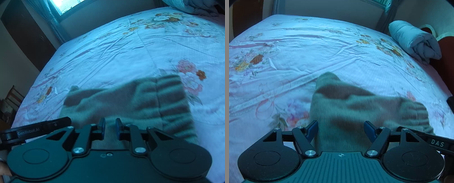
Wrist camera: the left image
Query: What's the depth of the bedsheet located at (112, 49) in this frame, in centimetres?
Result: Depth: 44.5 cm.
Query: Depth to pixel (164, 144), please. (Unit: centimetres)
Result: Maybe 5.7 cm.
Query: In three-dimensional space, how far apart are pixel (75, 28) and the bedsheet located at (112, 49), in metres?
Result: Roughly 1.477 m in a straight line.
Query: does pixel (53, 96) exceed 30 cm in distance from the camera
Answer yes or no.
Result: yes
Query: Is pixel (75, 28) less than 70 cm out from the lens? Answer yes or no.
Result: no
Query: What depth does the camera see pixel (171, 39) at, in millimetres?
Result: It's about 312 mm away.
